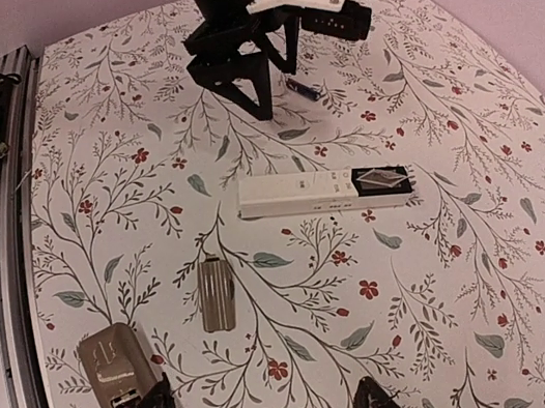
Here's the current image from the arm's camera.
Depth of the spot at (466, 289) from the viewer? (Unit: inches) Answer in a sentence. In camera coordinates, the spot at (466, 289) has a depth of 10.6 in.
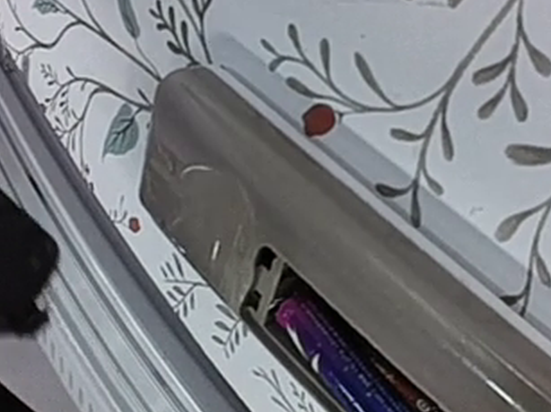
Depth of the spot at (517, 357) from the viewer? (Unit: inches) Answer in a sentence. In camera coordinates, the spot at (517, 357) has a depth of 3.7 in.
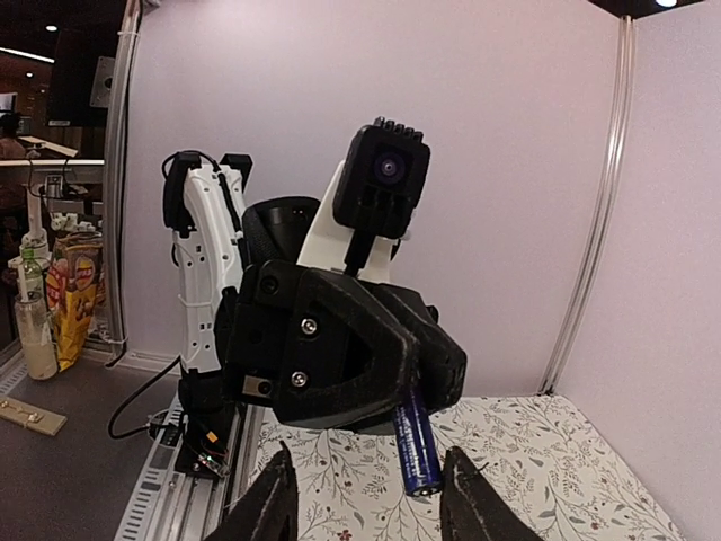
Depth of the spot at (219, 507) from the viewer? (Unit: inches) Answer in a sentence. In camera coordinates, the spot at (219, 507) has a depth of 16.8 in.
